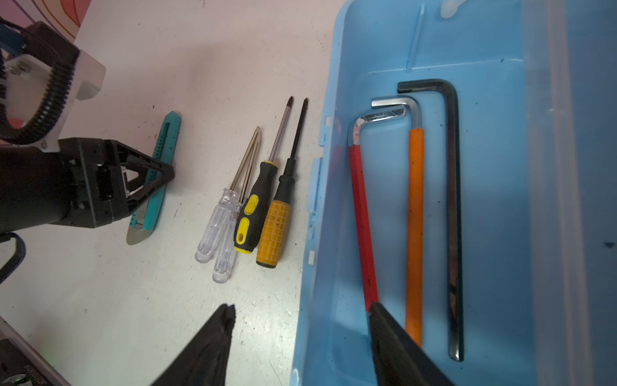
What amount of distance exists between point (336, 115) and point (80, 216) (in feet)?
0.698

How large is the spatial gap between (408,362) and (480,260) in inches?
5.44

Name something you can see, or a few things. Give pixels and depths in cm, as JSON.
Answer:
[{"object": "tool kit", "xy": [494, 140], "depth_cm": 16.7}, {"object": "red hex key", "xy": [362, 217], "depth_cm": 17.8}]

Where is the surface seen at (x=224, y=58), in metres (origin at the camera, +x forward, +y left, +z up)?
(0.281, 0.094, 0.164)

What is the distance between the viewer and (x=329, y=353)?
17.3 centimetres

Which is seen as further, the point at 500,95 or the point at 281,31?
the point at 281,31

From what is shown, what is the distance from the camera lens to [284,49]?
253 millimetres

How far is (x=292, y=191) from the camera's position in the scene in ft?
0.701

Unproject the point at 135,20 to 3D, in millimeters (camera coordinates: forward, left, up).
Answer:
(368, 274, 275)

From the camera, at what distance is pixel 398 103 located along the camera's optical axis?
191 mm

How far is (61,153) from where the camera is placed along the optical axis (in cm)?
16.4

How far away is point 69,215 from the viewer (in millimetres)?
176

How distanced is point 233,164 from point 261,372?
18.9 cm

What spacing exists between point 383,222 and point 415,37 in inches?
5.43

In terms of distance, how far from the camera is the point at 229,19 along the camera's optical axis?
0.961 ft

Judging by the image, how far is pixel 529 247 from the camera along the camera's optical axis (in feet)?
0.487

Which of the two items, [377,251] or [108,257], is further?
[108,257]

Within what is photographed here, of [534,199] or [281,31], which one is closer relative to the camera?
[534,199]
